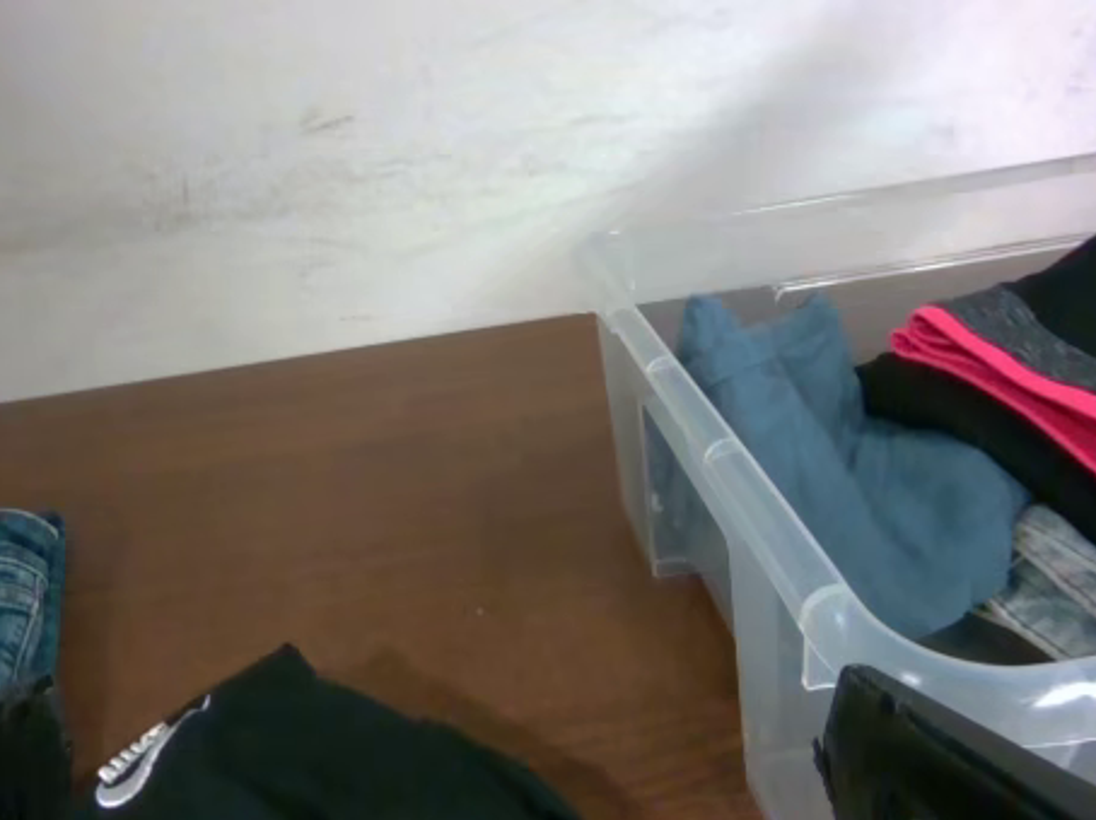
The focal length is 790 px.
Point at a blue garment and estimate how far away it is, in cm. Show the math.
Pixel: (904, 502)
Endpoints: (696, 298), (993, 595)
Size in the image = √((993 - 696)² + (595 - 298)²) = 420 px
Actual size ≈ 14.9 cm
Distance from the camera = focal length × actual size / size in the image = 790 × 14.9 / 420 = 28.0 cm
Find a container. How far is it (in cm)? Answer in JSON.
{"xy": [894, 249], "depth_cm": 35.3}
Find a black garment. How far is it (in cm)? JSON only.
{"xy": [302, 780], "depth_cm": 23.9}
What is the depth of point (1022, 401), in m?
0.29
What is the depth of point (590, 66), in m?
0.55
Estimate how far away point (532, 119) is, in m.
0.56
